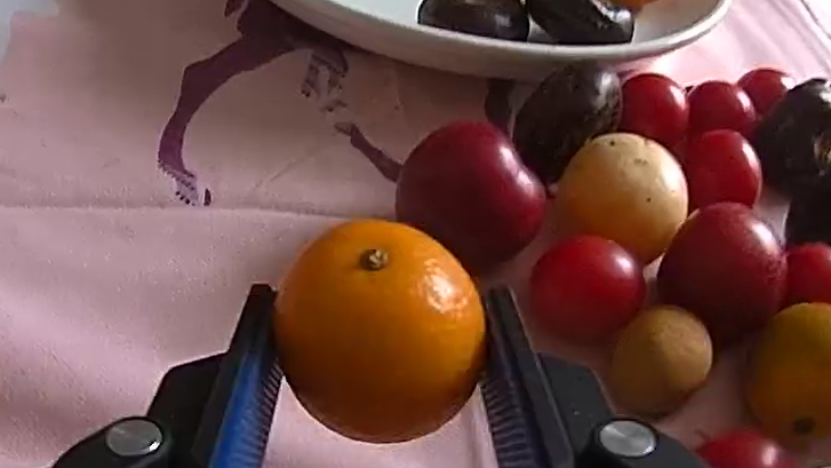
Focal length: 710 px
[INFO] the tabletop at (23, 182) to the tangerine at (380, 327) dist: 16.1cm
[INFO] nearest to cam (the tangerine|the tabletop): the tangerine
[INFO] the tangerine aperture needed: 3.2cm
